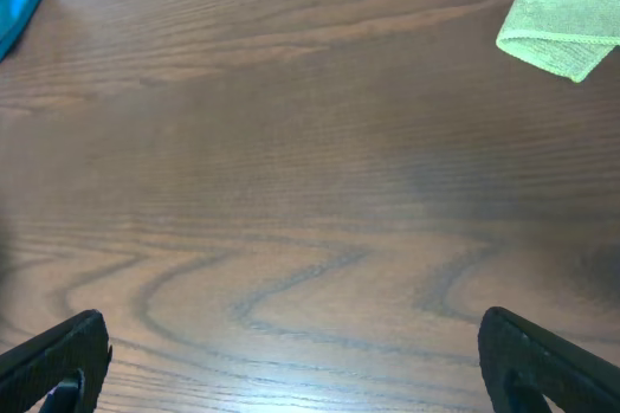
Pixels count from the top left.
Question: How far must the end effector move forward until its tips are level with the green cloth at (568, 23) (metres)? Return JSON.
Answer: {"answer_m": 0.217}

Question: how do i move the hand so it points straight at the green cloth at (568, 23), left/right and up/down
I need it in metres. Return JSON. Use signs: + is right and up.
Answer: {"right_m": 0.192, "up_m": 0.072}

